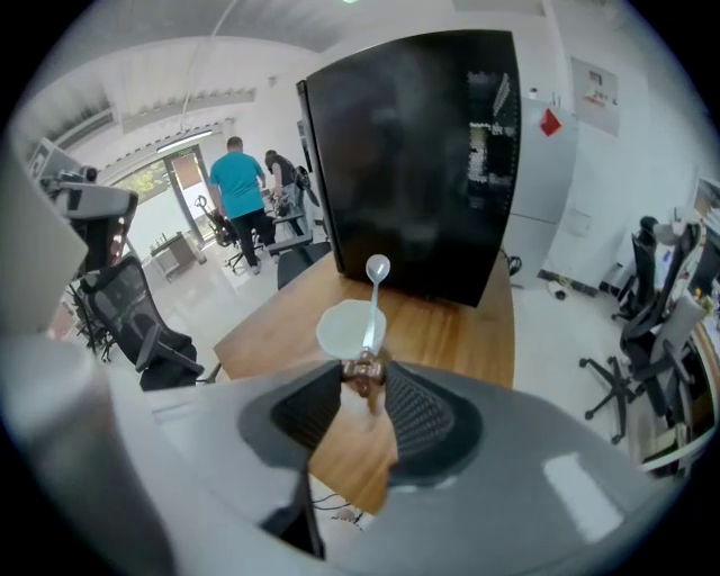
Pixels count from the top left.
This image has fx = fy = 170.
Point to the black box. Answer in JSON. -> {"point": [416, 159]}
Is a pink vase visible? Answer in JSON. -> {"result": false}
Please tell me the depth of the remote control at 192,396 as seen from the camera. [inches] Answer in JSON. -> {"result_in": null}
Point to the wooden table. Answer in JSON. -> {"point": [450, 327]}
